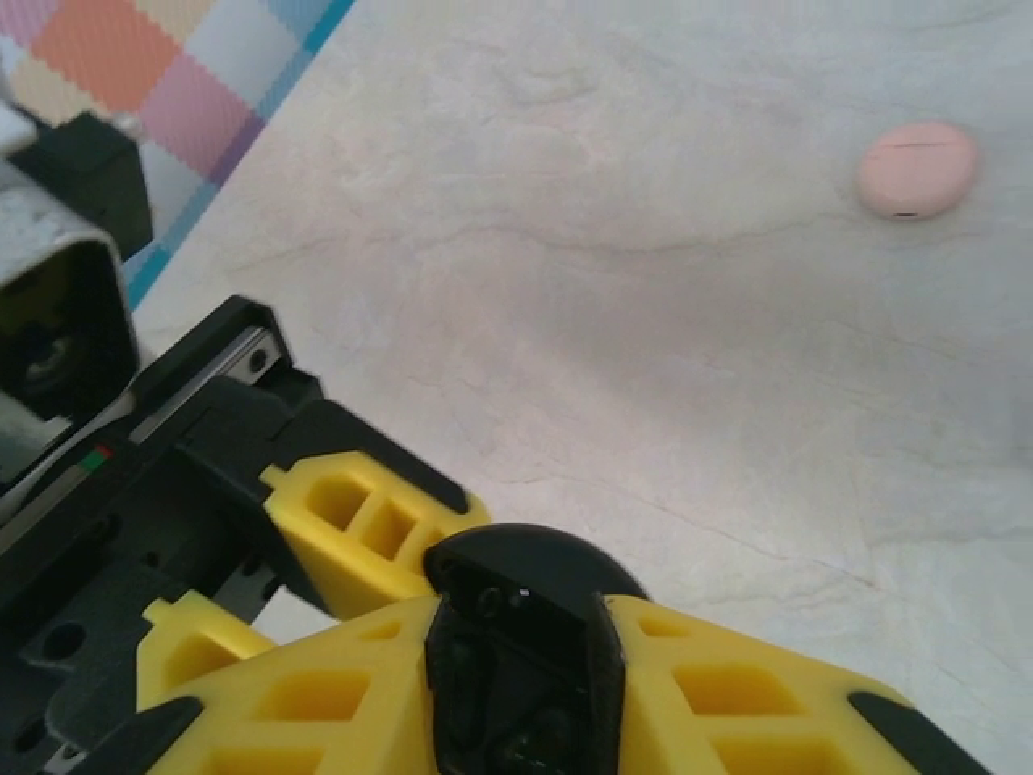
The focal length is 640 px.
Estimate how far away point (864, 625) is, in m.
0.27
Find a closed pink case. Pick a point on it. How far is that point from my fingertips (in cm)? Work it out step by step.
Where the fingertips would meet: pixel (519, 629), depth: about 9.3 cm
Closed pink case: pixel (917, 170), depth: about 30.5 cm
Ahead = object depth - fingertip depth = 30.5 - 9.3 = 21.2 cm
Right of the fingertips: about 19.7 cm
Down from the fingertips: about -14.2 cm
Straight-line distance = sqrt(ahead^2 + right^2 + down^2) = sqrt(21.2^2 + 19.7^2 + (-14.2)^2) = 32.2 cm
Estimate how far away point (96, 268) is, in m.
0.08
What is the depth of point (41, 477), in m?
0.12
